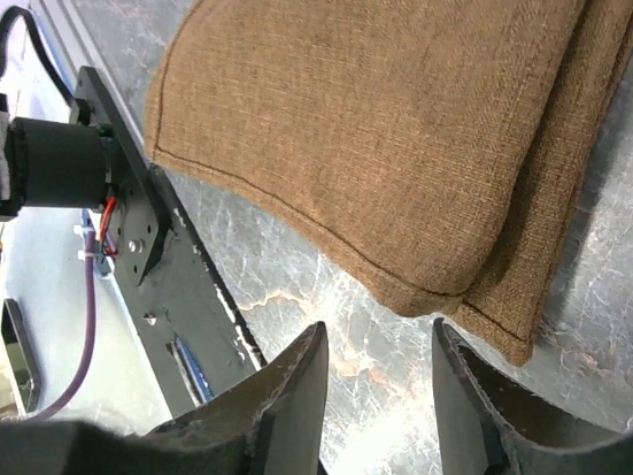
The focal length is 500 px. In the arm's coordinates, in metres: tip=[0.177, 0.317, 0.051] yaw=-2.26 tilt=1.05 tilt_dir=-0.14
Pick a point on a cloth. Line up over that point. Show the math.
Cloth: pixel (395, 117)
Spot straight below the gripper: (416, 327)
Gap right in the image ≈ -0.018 m
Gap up in the image ≈ 0.072 m
Image right, in the arm's axes = (cos(yaw), sin(yaw)) = (cos(-2.26), sin(-2.26)) = (-0.636, -0.772)
Image up, in the arm's axes = (-sin(yaw), cos(yaw)) = (0.772, -0.636)
Move = gap right * image right + gap up * image up = -0.018 * (-0.636, -0.772) + 0.072 * (0.772, -0.636) = (0.067, -0.032) m
New position = tip + move = (0.177, 0.317) + (0.067, -0.032) = (0.244, 0.285) m
Distance to move = sqrt(0.067^2 + (-0.032)^2) = 0.074 m
Lined up to begin with (within 0.02 m)? 0.074 >= 0.02, so no
